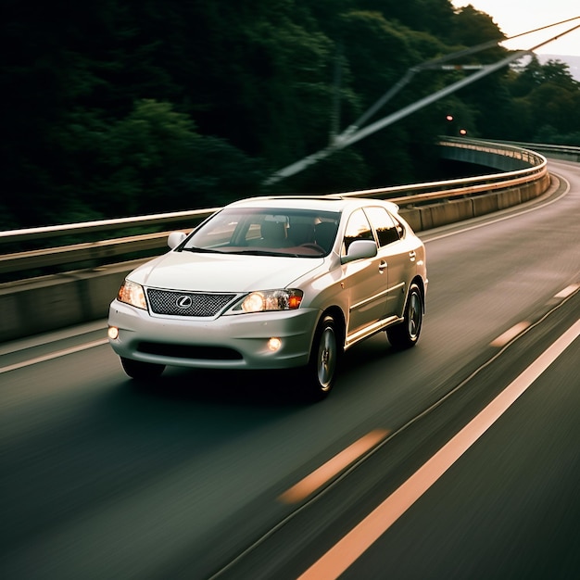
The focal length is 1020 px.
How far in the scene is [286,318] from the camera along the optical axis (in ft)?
24.2

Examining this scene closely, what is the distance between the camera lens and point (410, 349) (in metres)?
9.99

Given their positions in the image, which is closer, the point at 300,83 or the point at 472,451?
the point at 472,451

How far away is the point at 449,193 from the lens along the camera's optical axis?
27125mm

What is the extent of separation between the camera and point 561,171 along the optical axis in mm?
62812

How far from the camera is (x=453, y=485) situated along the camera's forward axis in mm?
5629

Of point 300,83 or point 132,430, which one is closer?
point 132,430

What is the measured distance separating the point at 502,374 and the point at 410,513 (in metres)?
3.72

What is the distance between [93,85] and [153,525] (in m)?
31.9

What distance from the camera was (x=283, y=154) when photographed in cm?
4700

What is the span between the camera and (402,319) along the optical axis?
385 inches

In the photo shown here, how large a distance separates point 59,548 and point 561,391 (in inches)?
187

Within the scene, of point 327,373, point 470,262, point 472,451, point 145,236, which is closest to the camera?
point 472,451

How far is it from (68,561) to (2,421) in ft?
9.06

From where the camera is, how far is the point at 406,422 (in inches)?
277

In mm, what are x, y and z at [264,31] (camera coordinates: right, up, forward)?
(-1187, 12063, 47375)

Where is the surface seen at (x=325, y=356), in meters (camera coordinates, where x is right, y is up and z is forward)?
(0.28, -0.52, 7.91)

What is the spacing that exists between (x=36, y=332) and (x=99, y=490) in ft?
18.4

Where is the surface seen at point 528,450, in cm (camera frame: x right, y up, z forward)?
(150, -101, 641)

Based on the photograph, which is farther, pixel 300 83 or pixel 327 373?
pixel 300 83

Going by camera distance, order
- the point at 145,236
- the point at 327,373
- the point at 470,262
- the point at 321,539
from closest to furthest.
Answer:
1. the point at 321,539
2. the point at 327,373
3. the point at 145,236
4. the point at 470,262

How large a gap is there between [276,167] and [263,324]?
38.5m

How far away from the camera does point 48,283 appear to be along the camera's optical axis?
11312 mm
